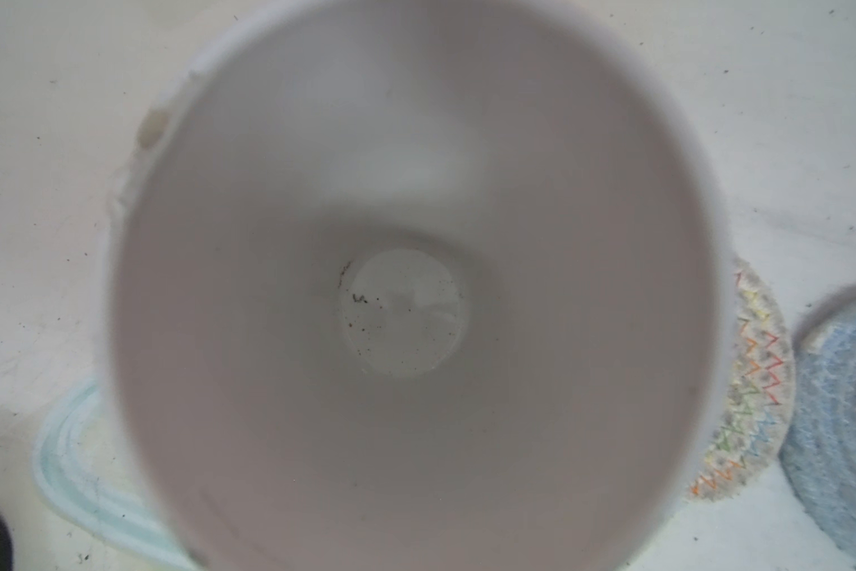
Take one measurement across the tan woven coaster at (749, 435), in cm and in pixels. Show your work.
True size ≈ 7.9 cm
Edge pixels: (732, 494), (772, 296)
Size in the image = √((772 − 732)² + (494 − 296)²) = 202 px
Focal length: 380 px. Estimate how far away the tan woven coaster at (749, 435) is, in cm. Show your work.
Depth = focal length × true size ÷ size in the image = 380 × 7.9 ÷ 202 = 14.9 cm
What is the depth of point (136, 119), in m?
0.177
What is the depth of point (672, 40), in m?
0.183
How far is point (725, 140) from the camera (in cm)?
17.4
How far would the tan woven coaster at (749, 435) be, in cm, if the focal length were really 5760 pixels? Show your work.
Depth = focal length × true size ÷ size in the image = 5760 × 7.9 ÷ 202 = 225.3 cm
